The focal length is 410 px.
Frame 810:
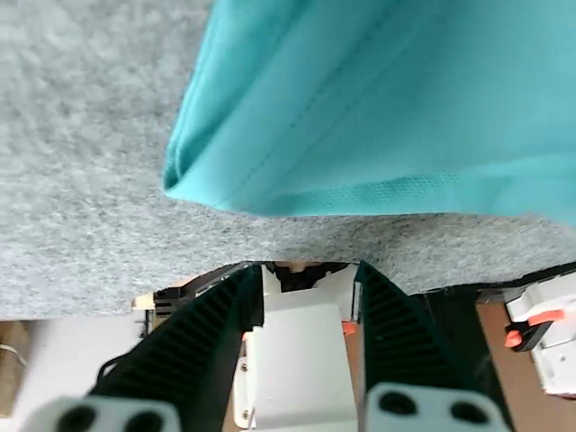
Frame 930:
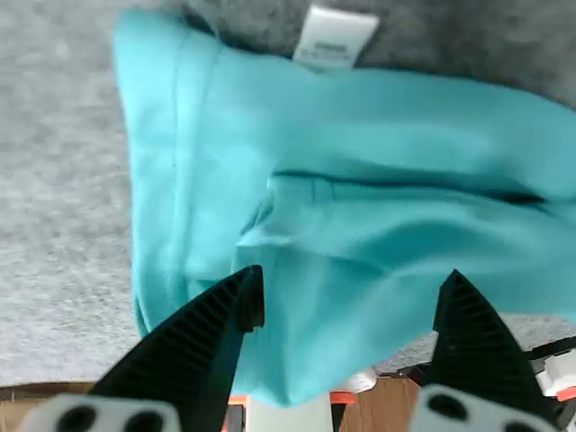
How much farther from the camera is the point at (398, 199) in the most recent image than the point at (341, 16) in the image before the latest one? 3.6 cm
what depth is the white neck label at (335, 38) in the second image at about 9.2 cm
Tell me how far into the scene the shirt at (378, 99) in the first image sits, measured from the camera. about 11.1 cm
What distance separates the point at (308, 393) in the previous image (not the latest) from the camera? about 19.3 cm
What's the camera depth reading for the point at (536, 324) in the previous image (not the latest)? about 30.2 cm
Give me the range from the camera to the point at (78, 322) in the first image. about 205.8 cm
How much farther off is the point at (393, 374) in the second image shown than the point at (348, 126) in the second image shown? about 17.5 cm
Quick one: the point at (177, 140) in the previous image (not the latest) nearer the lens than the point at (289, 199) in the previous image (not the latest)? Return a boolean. true
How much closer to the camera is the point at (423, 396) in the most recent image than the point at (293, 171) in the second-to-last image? 5.0 cm
